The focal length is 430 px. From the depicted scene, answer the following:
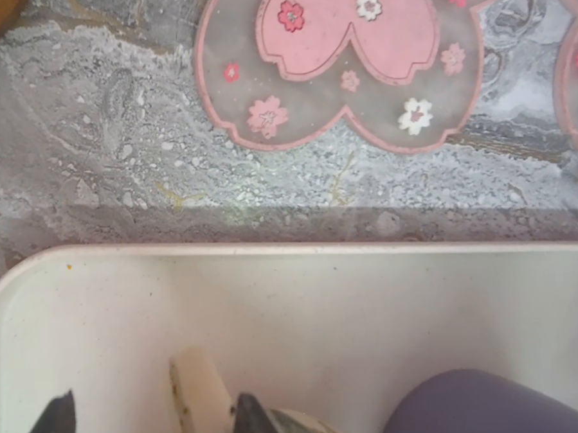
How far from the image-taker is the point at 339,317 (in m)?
0.198

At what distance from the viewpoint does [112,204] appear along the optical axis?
15.0 centimetres

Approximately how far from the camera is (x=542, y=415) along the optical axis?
196 mm

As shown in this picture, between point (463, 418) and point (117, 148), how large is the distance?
163mm

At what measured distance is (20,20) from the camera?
0.406 ft

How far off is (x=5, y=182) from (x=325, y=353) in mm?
143

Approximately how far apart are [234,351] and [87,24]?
130 millimetres

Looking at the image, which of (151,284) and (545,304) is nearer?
(151,284)

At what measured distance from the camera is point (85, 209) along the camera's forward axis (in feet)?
0.479

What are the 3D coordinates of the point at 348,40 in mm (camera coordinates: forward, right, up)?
(177, 21, 64)

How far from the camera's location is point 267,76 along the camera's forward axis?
166mm

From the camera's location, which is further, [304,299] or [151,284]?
[304,299]

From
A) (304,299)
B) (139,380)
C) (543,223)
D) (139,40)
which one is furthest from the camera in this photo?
(543,223)

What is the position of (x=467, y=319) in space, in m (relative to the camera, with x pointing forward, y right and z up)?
(0.226, 0.072, -0.040)

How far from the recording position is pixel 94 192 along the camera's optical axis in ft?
0.480

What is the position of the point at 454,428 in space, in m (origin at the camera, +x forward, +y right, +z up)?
(0.200, 0.058, -0.074)

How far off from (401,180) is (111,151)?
0.395 feet

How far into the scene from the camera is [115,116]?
0.144 m

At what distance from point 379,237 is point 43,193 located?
13.7cm

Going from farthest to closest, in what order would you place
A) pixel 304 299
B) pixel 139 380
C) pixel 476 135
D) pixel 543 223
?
pixel 543 223
pixel 476 135
pixel 304 299
pixel 139 380

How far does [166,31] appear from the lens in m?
0.147

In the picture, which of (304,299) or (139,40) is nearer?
(139,40)

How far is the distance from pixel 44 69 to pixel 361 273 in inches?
5.74
